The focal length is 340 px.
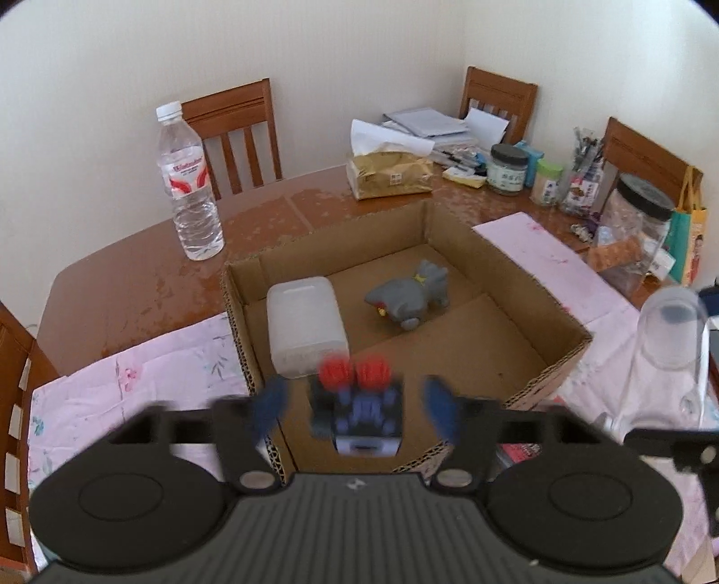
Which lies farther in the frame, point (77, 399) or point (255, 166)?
point (255, 166)

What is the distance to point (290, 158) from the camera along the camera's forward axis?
1.205 metres

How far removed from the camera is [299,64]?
963 mm

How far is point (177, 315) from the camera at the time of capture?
1.194 feet

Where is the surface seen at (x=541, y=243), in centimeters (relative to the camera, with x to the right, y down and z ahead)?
(27.2, -8.6, 43.2)

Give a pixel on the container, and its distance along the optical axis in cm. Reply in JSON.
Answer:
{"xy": [306, 328], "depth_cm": 26.5}

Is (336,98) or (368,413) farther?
(336,98)

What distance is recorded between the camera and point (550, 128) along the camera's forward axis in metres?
0.999

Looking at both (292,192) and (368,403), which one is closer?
(368,403)

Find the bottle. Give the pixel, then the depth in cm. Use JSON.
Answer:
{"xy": [191, 180], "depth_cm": 35.8}

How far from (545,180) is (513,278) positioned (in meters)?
0.319

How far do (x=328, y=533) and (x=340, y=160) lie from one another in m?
1.418

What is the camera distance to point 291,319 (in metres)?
0.273

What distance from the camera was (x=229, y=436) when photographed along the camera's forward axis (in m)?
0.075

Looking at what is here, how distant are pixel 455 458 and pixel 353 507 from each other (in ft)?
0.089

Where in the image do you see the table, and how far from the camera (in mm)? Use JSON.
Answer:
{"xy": [135, 288], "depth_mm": 403}

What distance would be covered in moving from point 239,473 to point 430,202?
0.367 m

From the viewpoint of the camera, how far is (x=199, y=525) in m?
0.043

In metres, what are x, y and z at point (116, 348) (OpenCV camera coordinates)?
(-0.291, 0.057, 0.328)

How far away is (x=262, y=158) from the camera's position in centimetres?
110.2

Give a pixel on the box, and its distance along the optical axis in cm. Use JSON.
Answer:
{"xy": [530, 288], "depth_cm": 27.3}
